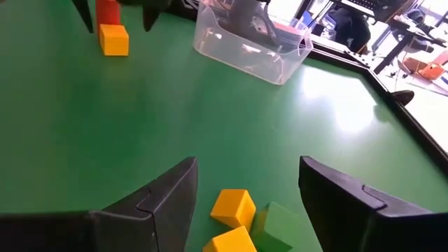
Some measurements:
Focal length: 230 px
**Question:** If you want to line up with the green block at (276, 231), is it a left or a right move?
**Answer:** right

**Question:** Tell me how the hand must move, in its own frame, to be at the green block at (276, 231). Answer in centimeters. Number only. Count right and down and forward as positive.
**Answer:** (2.8, 8.7, 4.6)

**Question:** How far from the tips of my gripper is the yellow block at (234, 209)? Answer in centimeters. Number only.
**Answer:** 10.2

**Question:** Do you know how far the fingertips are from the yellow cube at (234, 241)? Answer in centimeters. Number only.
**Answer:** 8.7

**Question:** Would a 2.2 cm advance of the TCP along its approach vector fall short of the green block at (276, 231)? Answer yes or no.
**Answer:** yes

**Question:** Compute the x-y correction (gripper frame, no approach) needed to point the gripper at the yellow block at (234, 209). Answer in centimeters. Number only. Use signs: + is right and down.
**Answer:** (-0.5, 8.0)

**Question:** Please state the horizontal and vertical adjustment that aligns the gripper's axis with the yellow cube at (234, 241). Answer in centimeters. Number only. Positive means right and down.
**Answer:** (-0.6, 8.1)

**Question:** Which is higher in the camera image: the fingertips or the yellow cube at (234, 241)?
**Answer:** the fingertips

